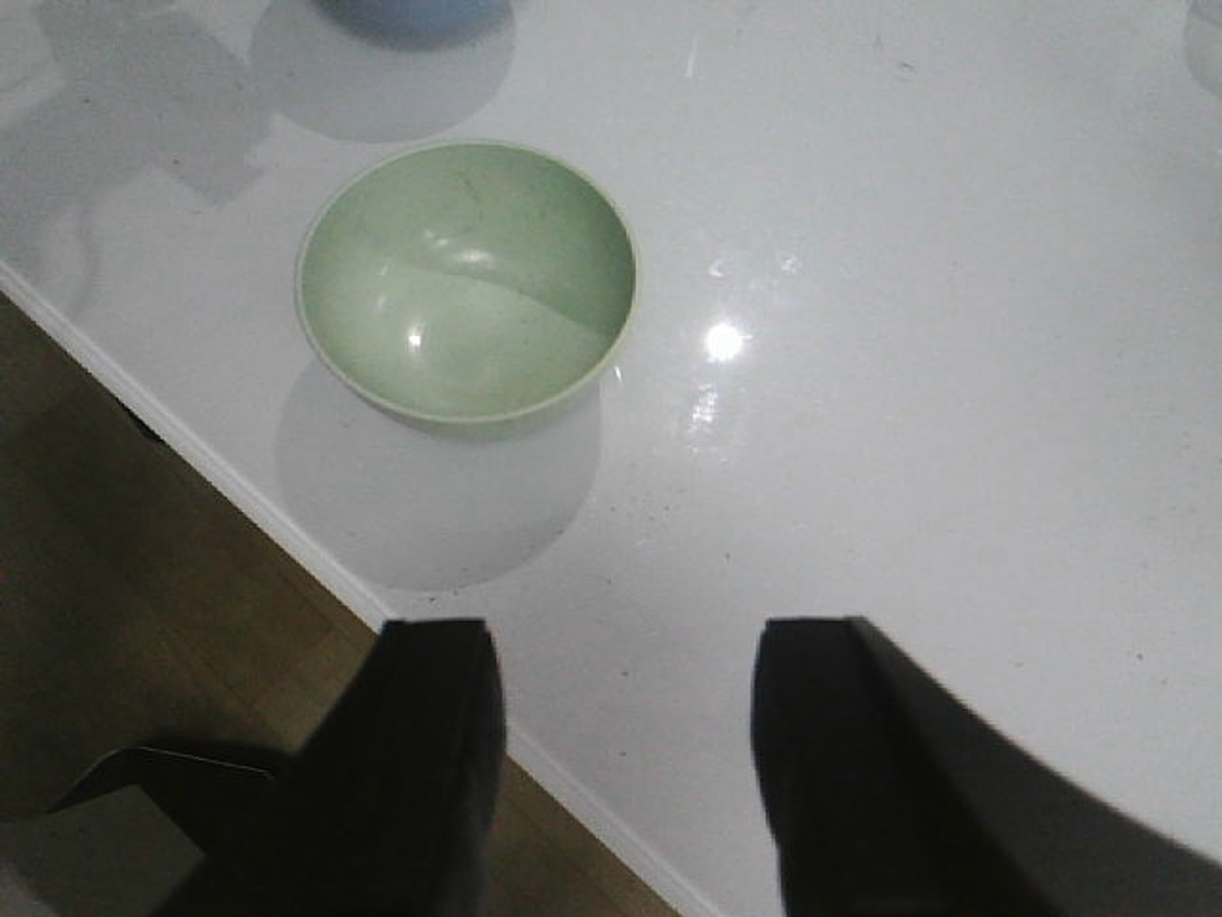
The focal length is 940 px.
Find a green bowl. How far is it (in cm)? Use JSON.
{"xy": [468, 272], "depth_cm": 43.9}
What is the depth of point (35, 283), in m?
0.43
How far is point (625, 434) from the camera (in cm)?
40.8
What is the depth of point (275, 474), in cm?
39.3
